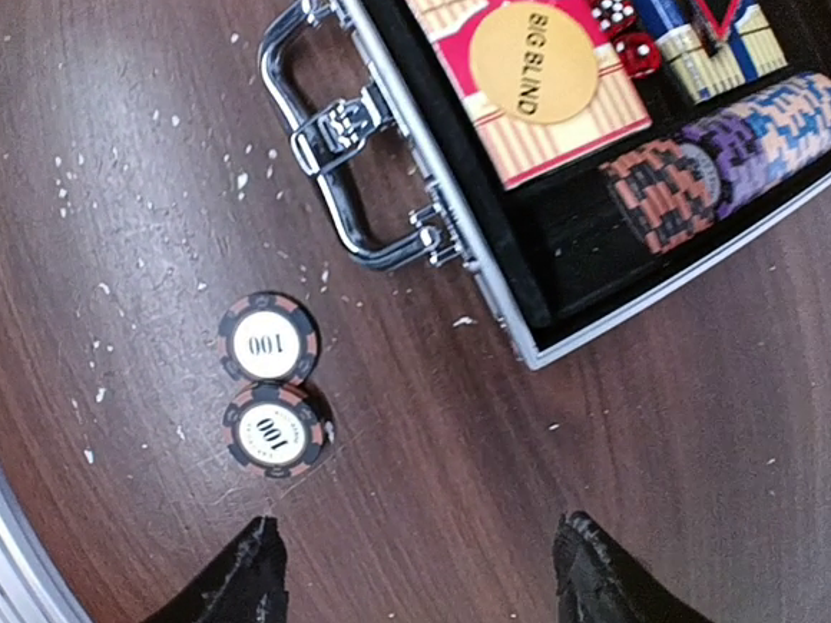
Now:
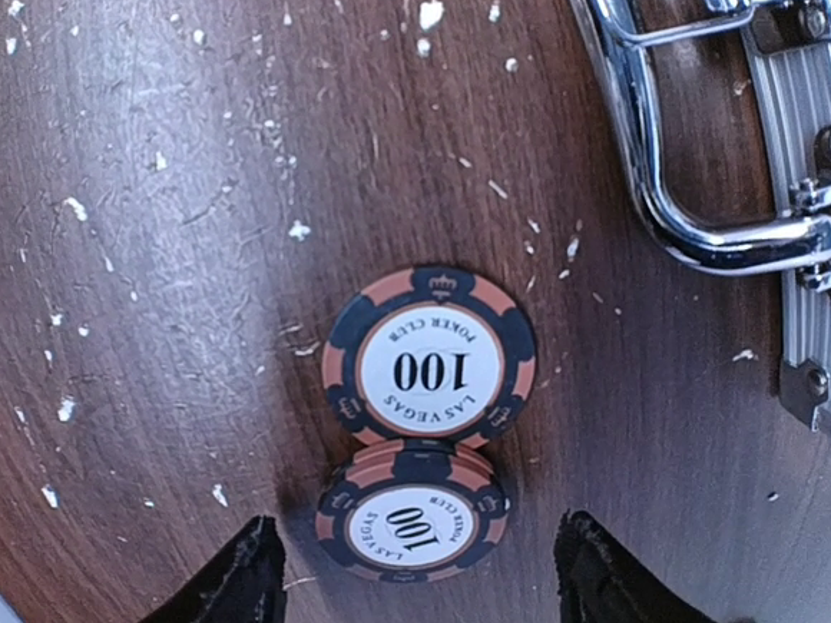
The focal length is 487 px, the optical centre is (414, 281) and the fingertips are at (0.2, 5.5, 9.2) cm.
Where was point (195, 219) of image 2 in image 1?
[158, 287]
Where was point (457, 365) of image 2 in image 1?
[277, 340]
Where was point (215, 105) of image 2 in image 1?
[161, 235]
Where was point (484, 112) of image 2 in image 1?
[271, 220]
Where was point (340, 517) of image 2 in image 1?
[233, 427]
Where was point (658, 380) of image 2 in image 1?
[400, 342]
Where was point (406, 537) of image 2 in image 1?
[270, 440]
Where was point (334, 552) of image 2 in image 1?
[236, 454]
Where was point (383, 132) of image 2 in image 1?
[229, 238]
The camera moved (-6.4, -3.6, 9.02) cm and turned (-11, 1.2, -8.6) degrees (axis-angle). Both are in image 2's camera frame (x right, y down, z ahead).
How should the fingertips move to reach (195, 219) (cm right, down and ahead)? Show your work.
In image 1: (158, 287)
Lens distortion: noticeable, but triangulation still works here
Without the rotation = (158, 287) rotated by (11, -1.2, 8.6) degrees = (148, 151)
Parallax in y = 151 - 219 = -68 px
Pixels from centre = 151 - 281 = -130 px
Depth = (focal length * move down - pixels from centre * move ahead) / parallax = (487 * (-3.6) - (-130) * 9.02) / (-68) = (-1753.2 - (-1172.6)) / (-68) = -580.6 / (-68) = 8.5 cm
Right of the camera ~ -4.1 cm
Down from the camera ~ -1.2 cm
Offset = (right, down, depth) - fingertips = (-4.1, -1.2, 8.5) - (0.2, 5.5, 9.2) = (-4.3, -6.7, -0.7) cm
Between the fingers? no
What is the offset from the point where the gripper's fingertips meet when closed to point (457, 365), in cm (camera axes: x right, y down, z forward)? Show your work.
In image 1: (277, 340)
Lens distortion: small
Without the rotation = (277, 340) rotated by (11, -1.2, 8.6) degrees = (266, 225)
Parallax in x = 266 - 457 = -191 px
Pixels from centre = 266 - 414 = -148 px
Depth = (focal length * move right - pixels from centre * move ahead) / parallax = (487 * (-6.4) - (-148) * 9.02) / (-191) = (-3116.8 - (-1334.96)) / (-191) = -1781.84 / (-191) = 9.3 cm
Right of the camera = (x - centre x) * depth / focal length = (457 - 414) * 9.3 / 487 = 0.8 cm
Down from the camera = (y - centre y) * depth / focal length = (365 - 281) * 9.3 / 487 = 1.6 cm
Offset = (right, down, depth) - fingertips = (0.8, 1.6, 9.3) - (0.2, 5.5, 9.2) = (0.6, -3.9, 0.1) cm
Between the fingers? no
